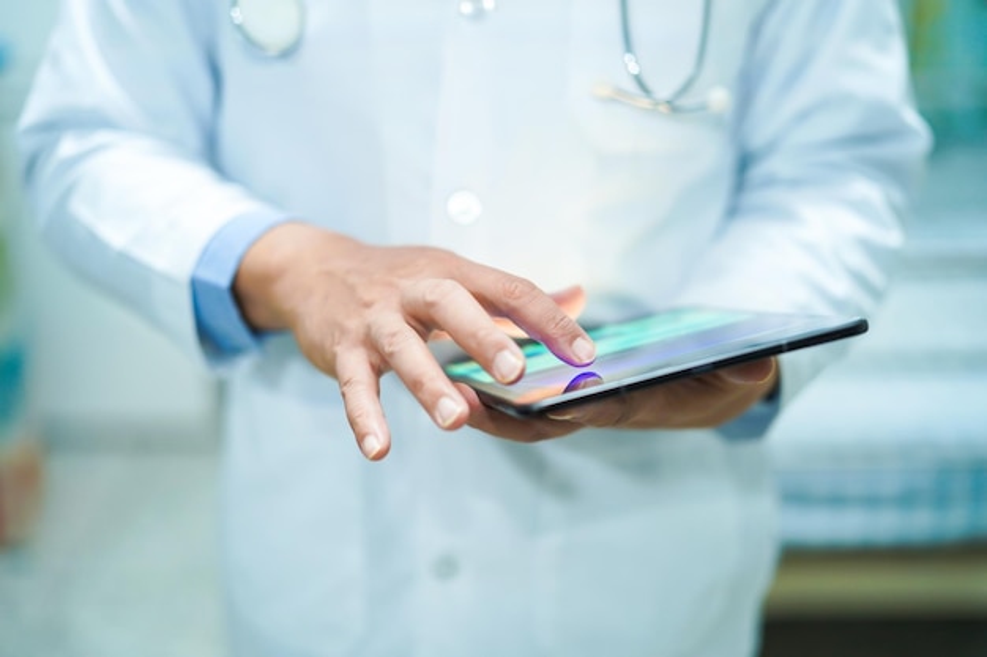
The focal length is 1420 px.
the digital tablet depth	82.1 centimeters
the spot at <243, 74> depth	99.2 centimeters
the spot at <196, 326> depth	99.0 centimeters
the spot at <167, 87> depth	101.5 centimeters
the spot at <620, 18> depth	94.6 centimeters
